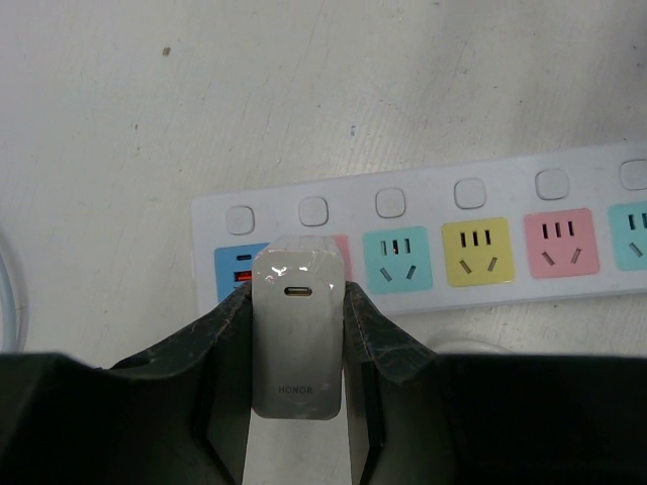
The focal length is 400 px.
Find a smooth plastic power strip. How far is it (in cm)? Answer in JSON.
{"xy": [540, 226], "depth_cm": 20.4}
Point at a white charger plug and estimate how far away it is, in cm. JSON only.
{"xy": [297, 272], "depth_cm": 12.2}
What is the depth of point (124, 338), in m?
0.261
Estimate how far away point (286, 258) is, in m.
0.122
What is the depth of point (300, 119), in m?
0.255
